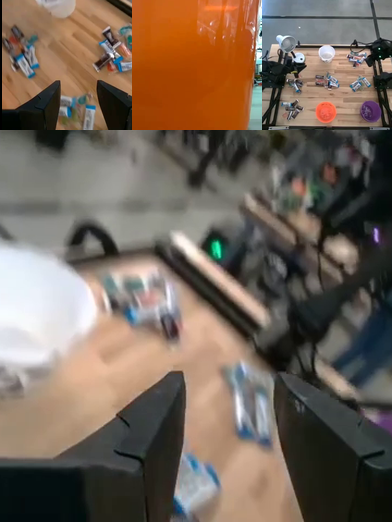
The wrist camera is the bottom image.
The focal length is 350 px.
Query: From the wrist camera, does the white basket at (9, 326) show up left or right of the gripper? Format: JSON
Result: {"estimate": "left"}
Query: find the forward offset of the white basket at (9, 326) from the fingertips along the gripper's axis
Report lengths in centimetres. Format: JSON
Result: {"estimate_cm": 33.1}
